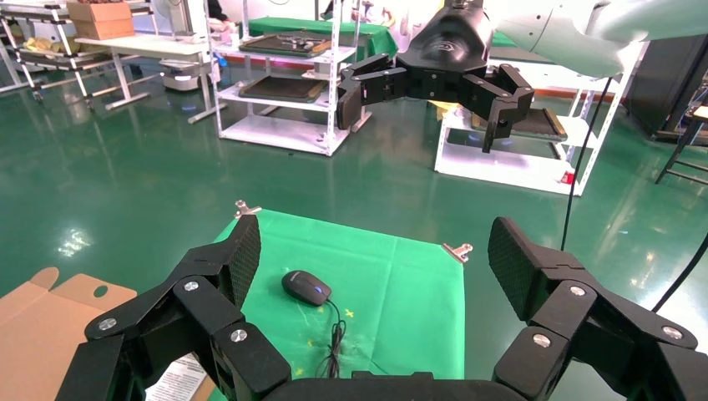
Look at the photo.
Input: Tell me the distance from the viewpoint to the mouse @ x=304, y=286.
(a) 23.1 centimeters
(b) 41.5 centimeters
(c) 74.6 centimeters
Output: c
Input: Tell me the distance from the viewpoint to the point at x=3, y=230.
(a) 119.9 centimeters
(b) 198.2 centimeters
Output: b
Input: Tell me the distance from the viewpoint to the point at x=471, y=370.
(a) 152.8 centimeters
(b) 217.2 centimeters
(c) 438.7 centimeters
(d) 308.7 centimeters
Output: a
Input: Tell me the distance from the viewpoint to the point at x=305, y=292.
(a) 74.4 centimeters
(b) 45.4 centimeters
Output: a
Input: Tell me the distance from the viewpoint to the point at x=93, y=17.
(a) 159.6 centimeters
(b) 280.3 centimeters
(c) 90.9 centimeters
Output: b
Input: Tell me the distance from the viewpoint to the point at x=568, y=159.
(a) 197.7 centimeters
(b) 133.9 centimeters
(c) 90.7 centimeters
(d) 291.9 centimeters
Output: d
